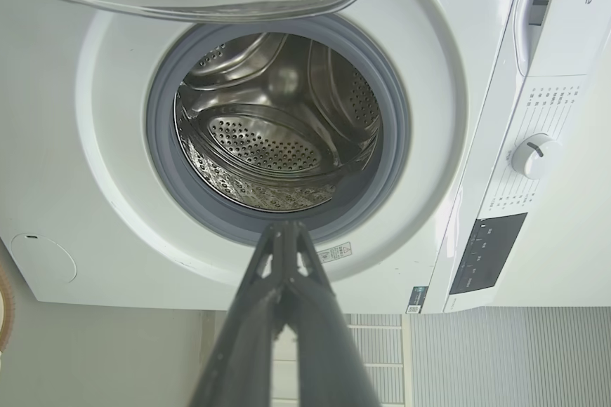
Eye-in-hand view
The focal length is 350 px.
The estimated depth of the control dial at (534, 157) from the camera is 43.6 cm.
A grasp on the control dial at (534, 157) requires a jaw opening of about 5.9 cm.
The big white front-loading washing machine at (147, 87) appears at a camera distance of 42.5 cm.
